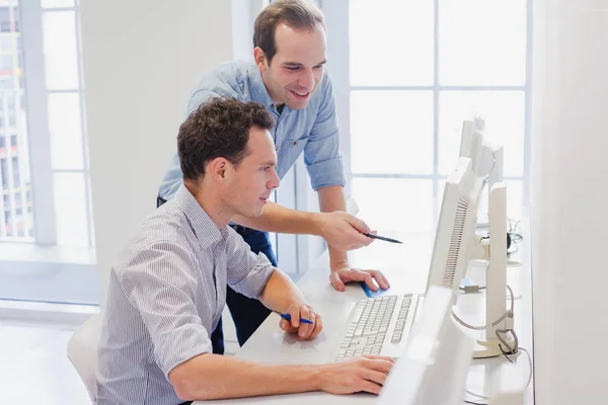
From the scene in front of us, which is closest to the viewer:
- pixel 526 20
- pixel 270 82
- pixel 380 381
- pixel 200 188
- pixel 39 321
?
pixel 380 381

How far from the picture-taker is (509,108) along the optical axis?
3242 millimetres

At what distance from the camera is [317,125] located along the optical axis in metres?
2.29

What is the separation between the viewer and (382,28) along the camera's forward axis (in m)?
3.30

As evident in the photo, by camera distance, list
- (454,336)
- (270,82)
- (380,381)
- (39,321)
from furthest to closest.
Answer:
(39,321)
(270,82)
(380,381)
(454,336)

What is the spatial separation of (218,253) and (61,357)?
1.97 m

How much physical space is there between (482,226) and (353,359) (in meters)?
1.33

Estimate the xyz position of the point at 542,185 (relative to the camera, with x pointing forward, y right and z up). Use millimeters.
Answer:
(1451, 474, 33)

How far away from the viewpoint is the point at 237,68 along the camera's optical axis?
2.08 metres

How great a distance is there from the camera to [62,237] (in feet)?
13.7

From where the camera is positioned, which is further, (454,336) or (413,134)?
(413,134)

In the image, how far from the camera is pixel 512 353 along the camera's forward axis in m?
1.47

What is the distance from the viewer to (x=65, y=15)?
3.86m

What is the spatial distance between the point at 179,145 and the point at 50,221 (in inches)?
107

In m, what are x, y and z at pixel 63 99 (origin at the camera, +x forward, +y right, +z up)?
(3.92, -1.29, 0.55)

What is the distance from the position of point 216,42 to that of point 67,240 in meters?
1.73

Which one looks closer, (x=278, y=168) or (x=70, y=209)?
(x=278, y=168)

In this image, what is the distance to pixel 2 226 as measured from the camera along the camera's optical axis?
430 centimetres

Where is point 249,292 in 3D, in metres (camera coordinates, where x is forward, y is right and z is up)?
(1.86, -0.14, -0.23)

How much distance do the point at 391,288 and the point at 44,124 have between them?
8.43ft

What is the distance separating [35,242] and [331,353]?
3.08 m

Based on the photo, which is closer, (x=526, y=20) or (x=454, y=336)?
(x=454, y=336)

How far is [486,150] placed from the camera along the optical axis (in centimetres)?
192
